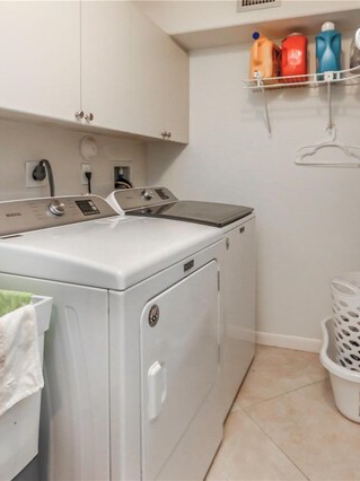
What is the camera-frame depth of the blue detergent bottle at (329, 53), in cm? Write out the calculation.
Edge pixels: (328, 21), (328, 78)
Physical size across the view ≈ 34.3 cm
Size in pixels = 78 - 21 = 57 px
Focal length ≈ 400 px
Distance = focal length × physical size / size in pixels = 400 × 34.3 / 57 = 240.7 cm
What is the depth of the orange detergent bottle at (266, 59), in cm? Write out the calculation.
Edge pixels: (257, 31), (256, 80)
Physical size across the view ≈ 30.6 cm
Size in pixels = √((257 - 256)² + (80 - 31)²) = 49 px
Distance = focal length × physical size / size in pixels = 400 × 30.6 / 49 = 249.8 cm
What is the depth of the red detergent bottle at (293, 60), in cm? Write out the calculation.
Edge pixels: (293, 32), (293, 82)
Physical size across the view ≈ 30.7 cm
Size in pixels = 82 - 32 = 50 px
Distance = focal length × physical size / size in pixels = 400 × 30.7 / 50 = 245.6 cm
